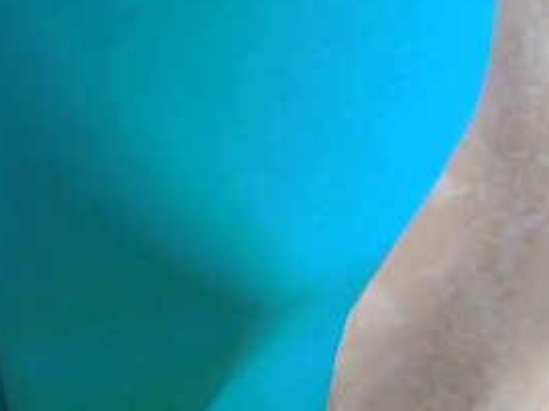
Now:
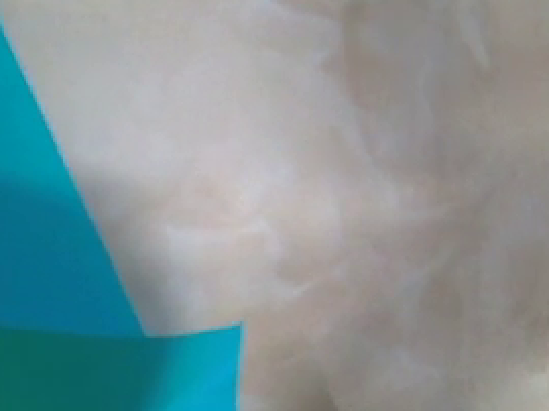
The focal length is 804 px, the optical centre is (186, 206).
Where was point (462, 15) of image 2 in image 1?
out of view
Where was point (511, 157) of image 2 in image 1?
out of view
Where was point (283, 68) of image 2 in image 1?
out of view
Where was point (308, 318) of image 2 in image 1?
[450, 228]
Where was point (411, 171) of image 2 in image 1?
out of view
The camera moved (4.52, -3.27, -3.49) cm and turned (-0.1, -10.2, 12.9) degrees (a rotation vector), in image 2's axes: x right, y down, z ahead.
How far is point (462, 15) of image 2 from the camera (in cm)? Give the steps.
Match in image 1: out of view, so can't triangulate
Estimated depth ≈ 19.4 cm
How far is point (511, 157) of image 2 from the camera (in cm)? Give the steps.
Match in image 1: out of view, so can't triangulate
Estimated depth ≈ 21.5 cm
